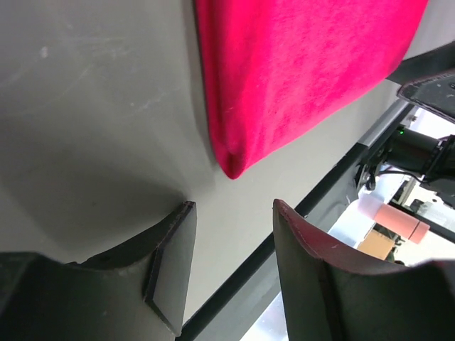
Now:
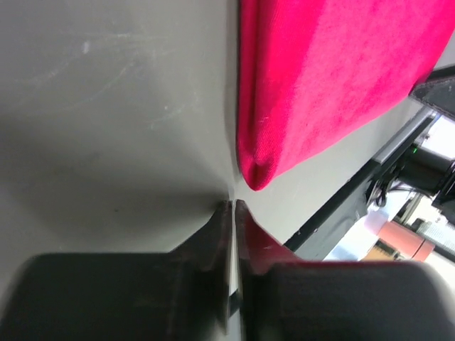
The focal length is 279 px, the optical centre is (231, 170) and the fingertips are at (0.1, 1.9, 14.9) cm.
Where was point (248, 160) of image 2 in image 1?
[222, 150]
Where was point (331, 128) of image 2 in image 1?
[303, 114]
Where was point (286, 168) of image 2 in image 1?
[261, 155]
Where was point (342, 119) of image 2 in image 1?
[314, 105]
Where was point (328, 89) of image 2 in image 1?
[294, 77]
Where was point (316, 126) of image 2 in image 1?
[286, 114]
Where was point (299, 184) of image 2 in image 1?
[282, 171]
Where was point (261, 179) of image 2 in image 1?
[236, 168]
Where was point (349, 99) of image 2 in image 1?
[319, 86]
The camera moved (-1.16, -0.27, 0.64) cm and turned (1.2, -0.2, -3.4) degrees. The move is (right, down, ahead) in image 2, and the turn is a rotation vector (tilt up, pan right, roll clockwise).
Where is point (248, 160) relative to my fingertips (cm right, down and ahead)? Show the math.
Same point in image 1: (222, 150)
Lens distortion: small
With the camera's turn undone = (222, 150) rotated by (-1.2, 0.2, 3.4) degrees = (224, 155)
Disparity in x = 224 - 248 = -24 px
Pixels from centre = 224 - 231 = -7 px
Depth = (focal length * move right - pixels from centre * move ahead) / disparity = (279 * (-1.16) - (-7) * 0.64) / (-24) = (-323.64 - (-4.48)) / (-24) = -319.16 / (-24) = 13.3 cm
Right of the camera = (x - centre x) * depth / focal length = (248 - 231) * 13.3 / 279 = 0.8 cm
Down from the camera = (y - centre y) * depth / focal length = (160 - 170) * 13.3 / 279 = -0.5 cm
Offset = (right, down, depth) - fingertips = (0.8, -0.5, 13.3) - (0.1, 1.9, 14.9) = (0.7, -2.4, -1.6) cm
Between the fingers? no
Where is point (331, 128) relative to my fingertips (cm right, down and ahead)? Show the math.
Same point in image 1: (303, 114)
Lens distortion: small
With the camera's turn undone = (303, 114) rotated by (-1.2, 0.2, 3.4) degrees = (307, 124)
Disparity in x = 307 - 331 = -24 px
Pixels from centre = 307 - 231 = 76 px
Depth = (focal length * move right - pixels from centre * move ahead) / disparity = (279 * (-1.16) - 76 * 0.64) / (-24) = (-323.64 - 48.64) / (-24) = -372.28 / (-24) = 15.5 cm
Right of the camera = (x - centre x) * depth / focal length = (331 - 231) * 15.5 / 279 = 5.6 cm
Down from the camera = (y - centre y) * depth / focal length = (128 - 170) * 15.5 / 279 = -2.3 cm
Offset = (right, down, depth) - fingertips = (5.6, -2.3, 15.5) - (0.1, 1.9, 14.9) = (5.5, -4.2, 0.6) cm
Between the fingers? no
